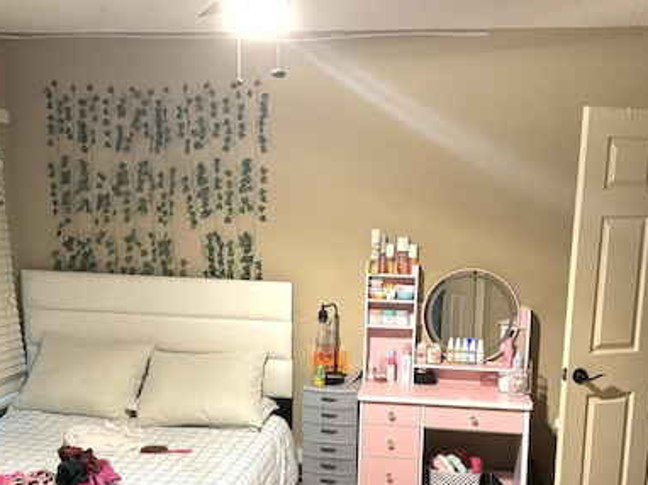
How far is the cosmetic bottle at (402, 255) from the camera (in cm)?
379.9
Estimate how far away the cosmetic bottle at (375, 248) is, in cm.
378.1
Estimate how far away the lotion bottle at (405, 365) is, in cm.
378.9
